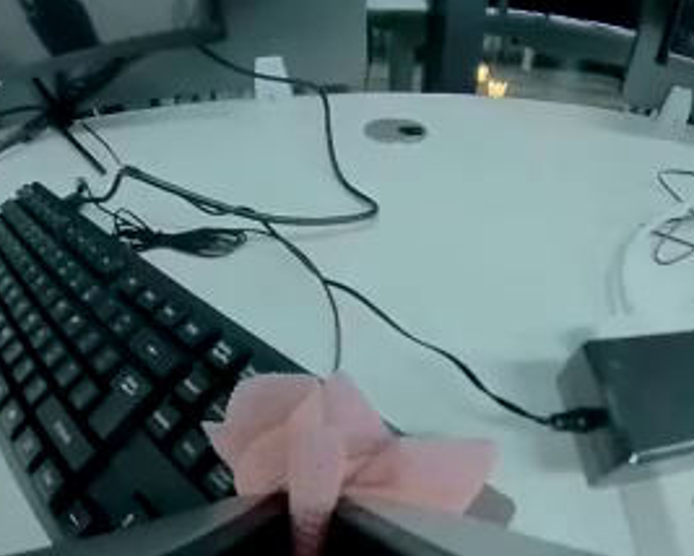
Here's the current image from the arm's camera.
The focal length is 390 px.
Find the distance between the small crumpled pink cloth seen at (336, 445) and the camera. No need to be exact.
94 mm
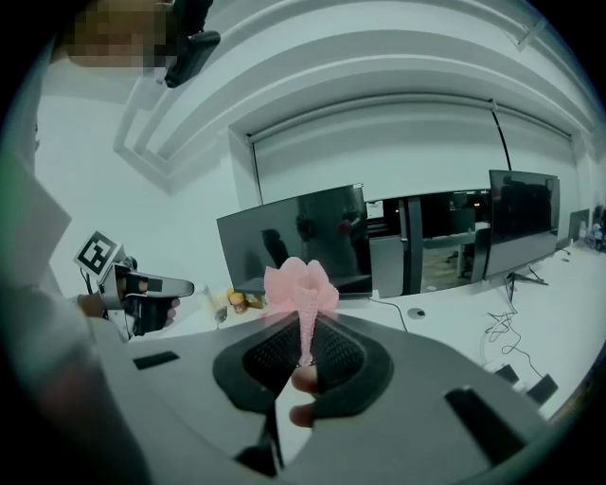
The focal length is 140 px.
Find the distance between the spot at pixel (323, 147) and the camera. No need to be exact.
739 mm
